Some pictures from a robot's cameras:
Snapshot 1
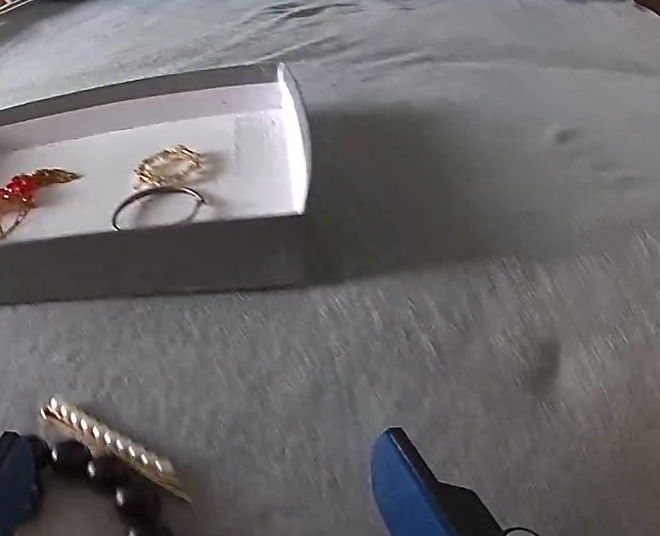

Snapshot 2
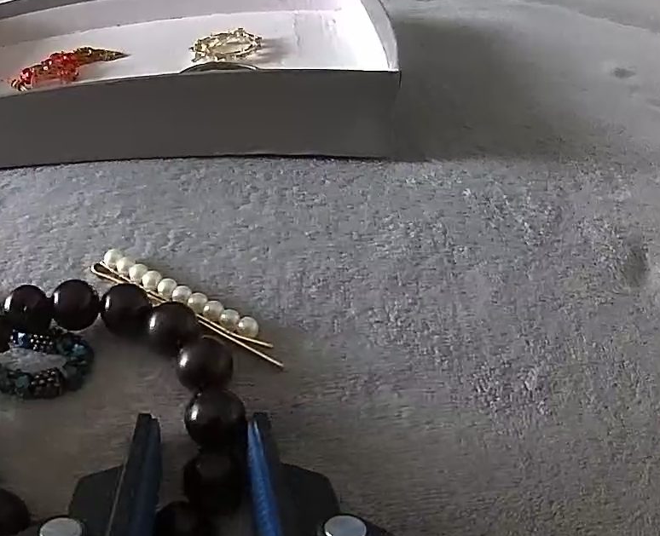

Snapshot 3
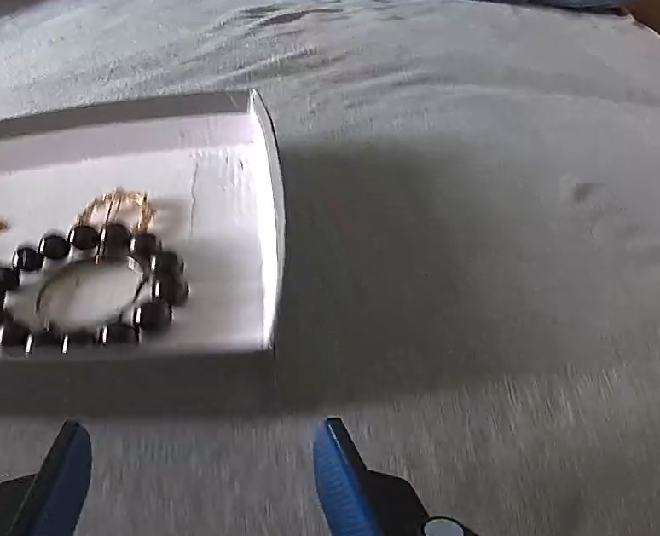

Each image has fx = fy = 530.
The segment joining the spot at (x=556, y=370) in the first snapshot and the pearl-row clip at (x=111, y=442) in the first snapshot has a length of 16 cm.
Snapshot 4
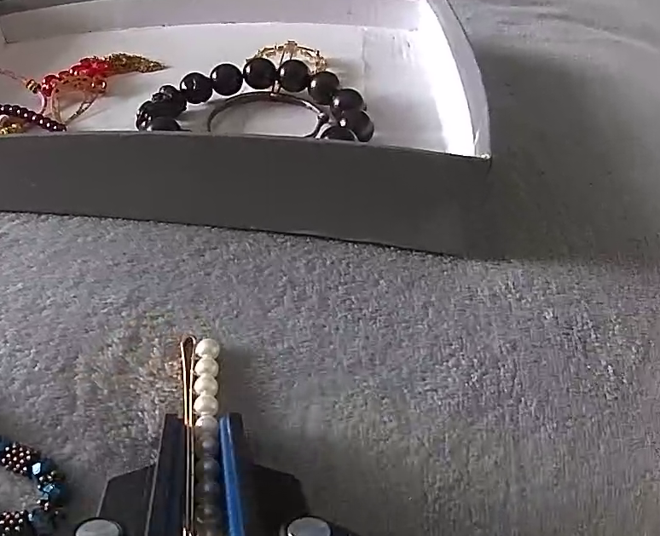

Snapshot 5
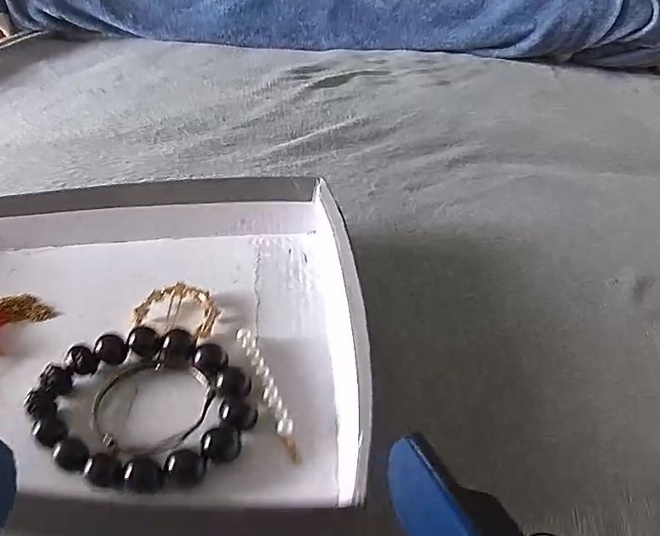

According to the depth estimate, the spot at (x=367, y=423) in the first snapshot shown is 17 cm from the camera.
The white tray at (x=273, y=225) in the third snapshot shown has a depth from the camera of 19 cm.
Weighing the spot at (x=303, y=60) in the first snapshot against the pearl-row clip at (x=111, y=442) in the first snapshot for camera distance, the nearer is the pearl-row clip at (x=111, y=442) in the first snapshot.
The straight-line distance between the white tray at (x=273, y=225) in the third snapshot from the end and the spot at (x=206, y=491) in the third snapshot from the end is 10 cm.
